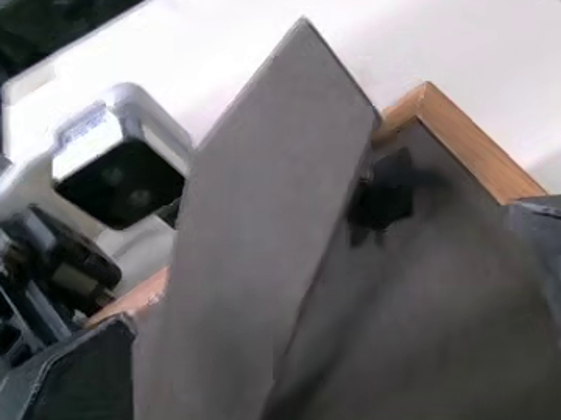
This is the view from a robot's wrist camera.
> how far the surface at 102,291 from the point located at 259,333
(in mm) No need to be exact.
The distance is about 120 mm.
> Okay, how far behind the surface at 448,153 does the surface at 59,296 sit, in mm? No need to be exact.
Roughly 53 mm farther from the camera.
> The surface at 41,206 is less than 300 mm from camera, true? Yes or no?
Yes.
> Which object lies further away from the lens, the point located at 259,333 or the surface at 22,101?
I'd go with the surface at 22,101.
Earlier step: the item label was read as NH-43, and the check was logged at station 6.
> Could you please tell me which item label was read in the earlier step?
NH-43
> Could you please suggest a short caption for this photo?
Grey sheet-like material by a wooden edge
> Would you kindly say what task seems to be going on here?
A robot seems to be handling a grey, sheet-like item, though the exact task isn't clear.
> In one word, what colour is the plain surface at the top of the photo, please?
White
